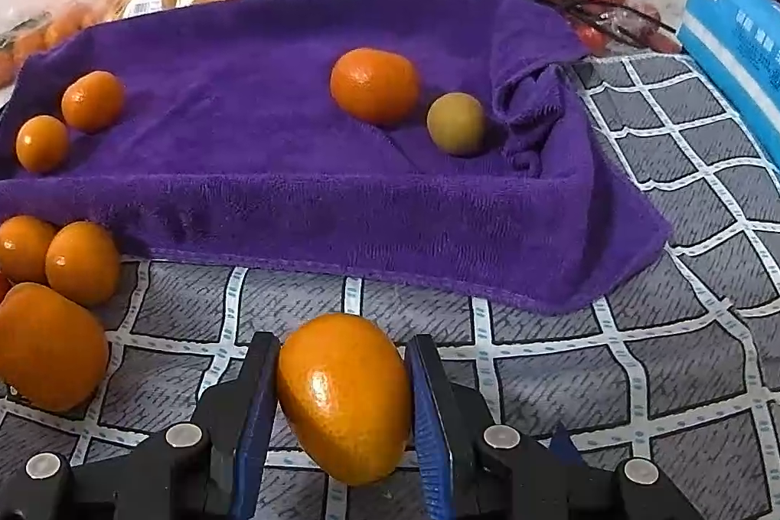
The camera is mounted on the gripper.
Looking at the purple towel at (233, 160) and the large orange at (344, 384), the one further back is the purple towel.
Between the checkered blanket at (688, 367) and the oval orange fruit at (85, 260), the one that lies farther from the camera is the oval orange fruit.
